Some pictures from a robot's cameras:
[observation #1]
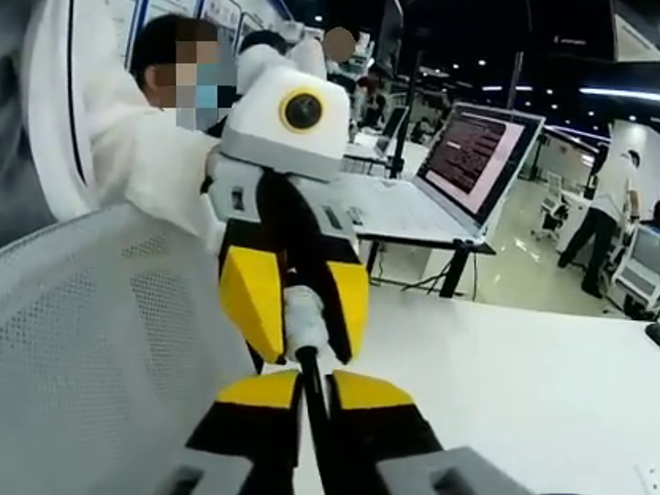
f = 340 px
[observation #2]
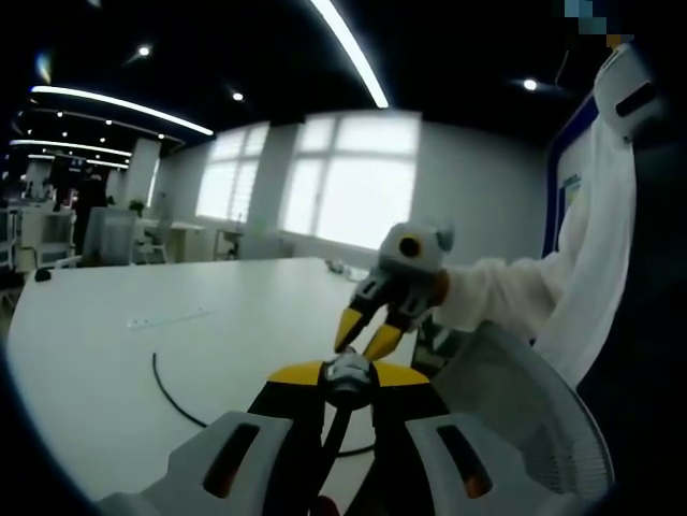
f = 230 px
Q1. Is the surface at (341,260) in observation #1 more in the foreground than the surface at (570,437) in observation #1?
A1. yes

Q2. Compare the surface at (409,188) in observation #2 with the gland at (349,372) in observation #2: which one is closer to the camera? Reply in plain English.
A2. The gland at (349,372) in observation #2 is closest.

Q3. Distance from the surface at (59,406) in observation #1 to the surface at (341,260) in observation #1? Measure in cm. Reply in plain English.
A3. That's roughly 20.7 cm.

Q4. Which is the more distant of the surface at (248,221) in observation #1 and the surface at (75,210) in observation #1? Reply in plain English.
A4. The surface at (75,210) in observation #1 is the more distant one.

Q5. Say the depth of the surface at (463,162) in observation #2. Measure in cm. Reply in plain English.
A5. Approximately 205.8 cm.

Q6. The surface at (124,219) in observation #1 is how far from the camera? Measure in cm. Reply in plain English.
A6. The depth is 22.3 cm.

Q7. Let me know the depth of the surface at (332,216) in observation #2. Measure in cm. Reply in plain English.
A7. Roughly 265.2 cm from the viewpoint.

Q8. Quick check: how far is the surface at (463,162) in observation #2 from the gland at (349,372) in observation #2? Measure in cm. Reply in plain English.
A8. 257.7 cm or so.

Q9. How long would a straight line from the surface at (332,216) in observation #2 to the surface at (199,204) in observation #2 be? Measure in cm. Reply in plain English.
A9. Roughly 262.7 cm in a straight line.

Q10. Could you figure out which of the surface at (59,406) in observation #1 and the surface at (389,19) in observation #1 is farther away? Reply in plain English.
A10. The surface at (389,19) in observation #1 is farther.

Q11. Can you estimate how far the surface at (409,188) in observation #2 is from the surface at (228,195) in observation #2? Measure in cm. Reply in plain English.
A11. Somewhere around 269.4 cm.

